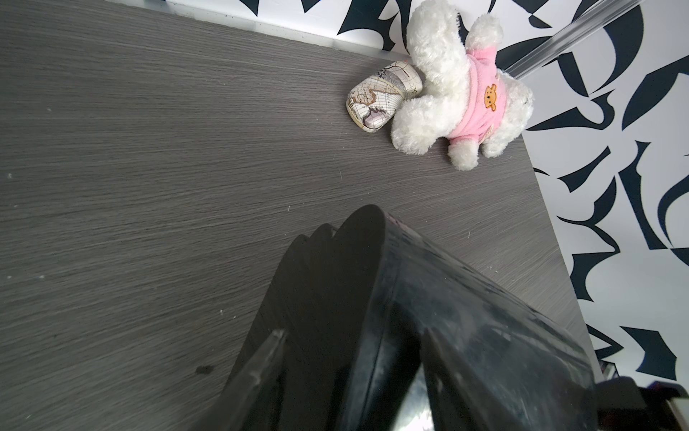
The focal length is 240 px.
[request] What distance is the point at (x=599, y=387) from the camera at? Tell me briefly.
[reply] 18.7 cm or so.
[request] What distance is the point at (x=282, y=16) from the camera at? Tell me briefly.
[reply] 33.3 cm or so.
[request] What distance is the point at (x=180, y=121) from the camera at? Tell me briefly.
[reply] 23.9 cm or so.
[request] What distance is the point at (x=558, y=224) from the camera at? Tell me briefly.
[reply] 64.2 cm or so.
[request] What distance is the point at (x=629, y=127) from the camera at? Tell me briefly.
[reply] 51.8 cm or so.
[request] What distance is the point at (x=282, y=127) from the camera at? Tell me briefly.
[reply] 29.2 cm or so.
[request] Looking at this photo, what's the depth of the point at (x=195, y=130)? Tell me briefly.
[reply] Looks like 24.3 cm.
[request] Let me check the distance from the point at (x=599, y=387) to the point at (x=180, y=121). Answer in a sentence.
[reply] The distance is about 42.3 cm.
